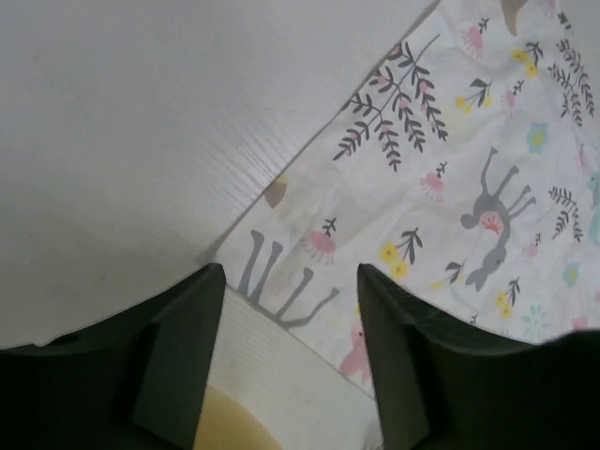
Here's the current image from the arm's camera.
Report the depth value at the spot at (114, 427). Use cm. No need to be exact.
Around 7 centimetres.
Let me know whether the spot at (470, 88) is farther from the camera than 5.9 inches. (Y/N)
Y
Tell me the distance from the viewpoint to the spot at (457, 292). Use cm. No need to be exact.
The camera is 28 centimetres from the spot at (457, 292).
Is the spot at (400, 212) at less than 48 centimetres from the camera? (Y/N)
Y
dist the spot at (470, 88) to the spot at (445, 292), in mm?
152 millimetres or so.
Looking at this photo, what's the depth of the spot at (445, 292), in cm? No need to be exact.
Looks like 28 centimetres.
